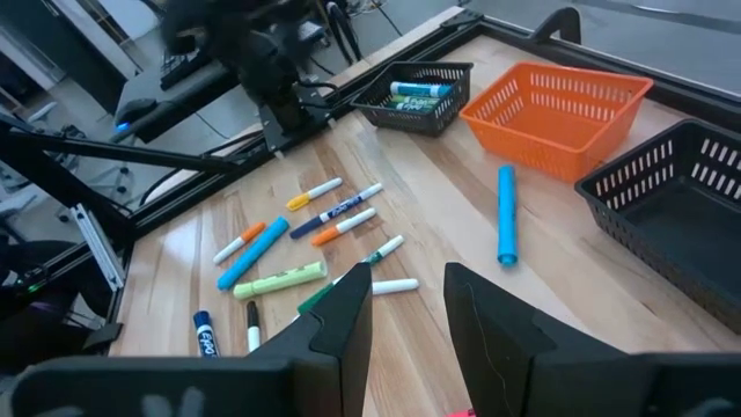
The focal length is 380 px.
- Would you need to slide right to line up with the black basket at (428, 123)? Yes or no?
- Yes.
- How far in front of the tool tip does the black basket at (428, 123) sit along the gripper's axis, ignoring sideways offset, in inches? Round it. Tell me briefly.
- Approximately 16 inches.
